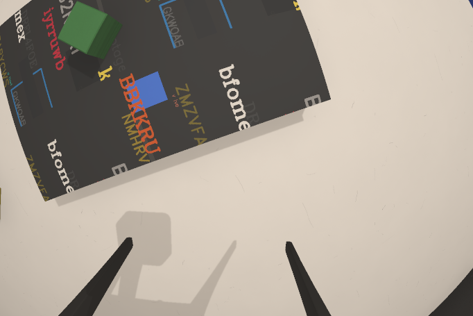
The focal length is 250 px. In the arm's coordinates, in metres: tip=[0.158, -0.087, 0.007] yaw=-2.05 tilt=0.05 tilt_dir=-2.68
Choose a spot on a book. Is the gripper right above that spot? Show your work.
Book: at (158, 67)
Spot straight below the gripper: (211, 189)
Gap right in the picture ≈ -0.030 m
Gap up in the picture ≈ 0.090 m
Picture right, in the arm's axes = (cos(yaw), sin(yaw)) = (cos(-2.05), sin(-2.05)) = (-0.461, -0.887)
Picture up, in the arm's axes = (-sin(yaw), cos(yaw)) = (0.887, -0.461)
Move = gap right × picture right + gap up × picture up = -0.030 × (-0.461, -0.887) + 0.090 × (0.887, -0.461) = (0.094, -0.015) m
New position = tip + move = (0.158, -0.087) + (0.094, -0.015) = (0.252, -0.102) m
Length of the move = √(0.094² + (-0.015)²) = 0.095 m
Lined up (within 0.02 m)? 0.095 ≥ 0.02, so no
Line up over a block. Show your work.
Block: at (89, 31)
Spot straight below the gripper: (211, 189)
Gap right in the picture ≈ -0.064 m
Gap up in the picture ≈ 0.111 m
Picture right, in the arm's axes = (cos(yaw), sin(yaw)) = (cos(-2.05), sin(-2.05)) = (-0.461, -0.887)
Picture up, in the arm's axes = (-sin(yaw), cos(yaw)) = (0.887, -0.461)
Move = gap right × picture right + gap up × picture up = -0.064 × (-0.461, -0.887) + 0.111 × (0.887, -0.461) = (0.128, 0.006) m
New position = tip + move = (0.158, -0.087) + (0.128, 0.006) = (0.286, -0.081) m
Length of the move = √(0.128² + 0.006²) = 0.128 m
Lined up before the move (within 0.02 m)? 0.128 ≥ 0.02, so no
